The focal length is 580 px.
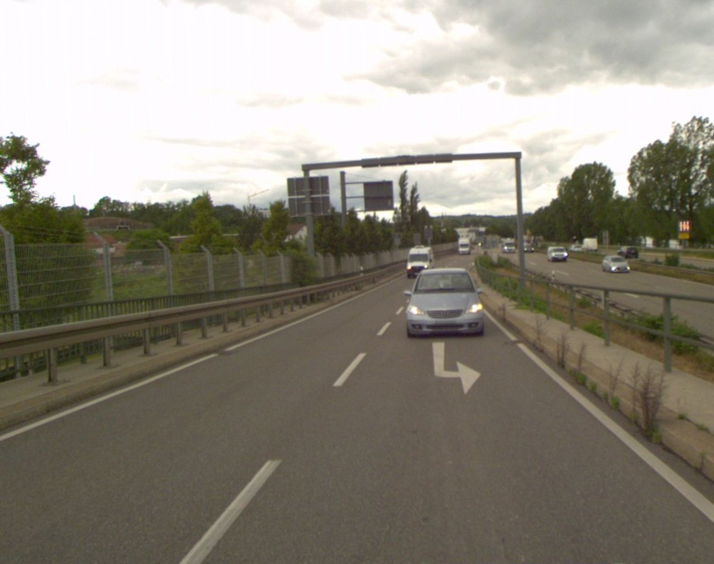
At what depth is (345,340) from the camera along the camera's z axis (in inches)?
553

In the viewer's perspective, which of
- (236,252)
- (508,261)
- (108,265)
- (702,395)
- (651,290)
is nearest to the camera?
(702,395)

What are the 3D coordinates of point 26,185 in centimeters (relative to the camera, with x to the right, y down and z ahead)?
(-620, -185, 1183)

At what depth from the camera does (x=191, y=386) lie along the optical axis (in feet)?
30.6

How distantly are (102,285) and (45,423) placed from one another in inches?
180

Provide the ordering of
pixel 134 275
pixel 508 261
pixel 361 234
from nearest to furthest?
1. pixel 134 275
2. pixel 361 234
3. pixel 508 261

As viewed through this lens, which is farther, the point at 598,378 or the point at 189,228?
the point at 189,228

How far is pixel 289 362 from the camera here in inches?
435

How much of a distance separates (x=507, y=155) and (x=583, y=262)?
137 ft

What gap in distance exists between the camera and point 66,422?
289 inches

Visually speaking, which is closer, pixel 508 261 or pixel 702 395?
pixel 702 395

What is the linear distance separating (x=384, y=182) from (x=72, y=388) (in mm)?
39580

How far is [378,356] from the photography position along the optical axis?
36.9 ft

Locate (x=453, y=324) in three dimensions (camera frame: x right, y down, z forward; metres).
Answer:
(2.26, 0.98, 13.03)

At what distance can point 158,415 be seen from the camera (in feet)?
24.5

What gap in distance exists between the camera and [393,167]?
30301 millimetres

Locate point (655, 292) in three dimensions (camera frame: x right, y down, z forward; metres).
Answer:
(18.50, 0.69, 33.56)

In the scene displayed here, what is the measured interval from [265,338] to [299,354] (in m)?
3.28

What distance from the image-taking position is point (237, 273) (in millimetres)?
20013

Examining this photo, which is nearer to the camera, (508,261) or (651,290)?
(651,290)

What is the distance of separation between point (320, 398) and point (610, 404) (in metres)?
3.70

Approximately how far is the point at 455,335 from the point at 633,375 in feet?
17.5

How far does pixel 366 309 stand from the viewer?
75.8ft
